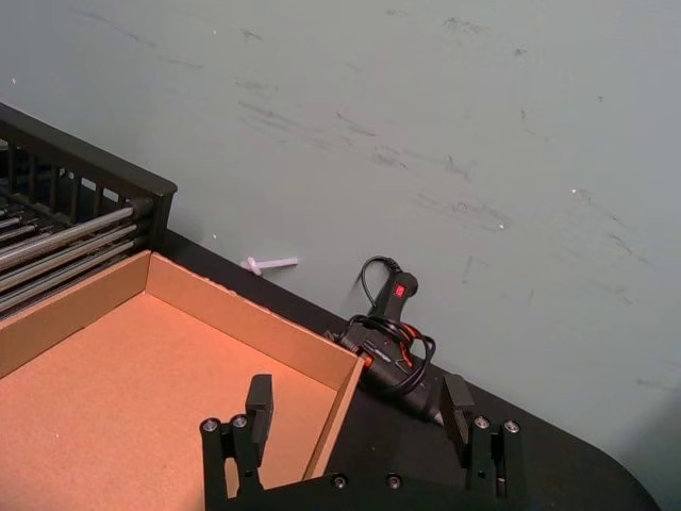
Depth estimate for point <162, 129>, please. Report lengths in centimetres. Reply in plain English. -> The depth is 43.9 centimetres.
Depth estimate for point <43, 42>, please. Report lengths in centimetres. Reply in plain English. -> The depth is 44.9 centimetres.
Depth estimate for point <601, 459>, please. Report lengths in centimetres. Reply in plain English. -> The depth is 38.3 centimetres.
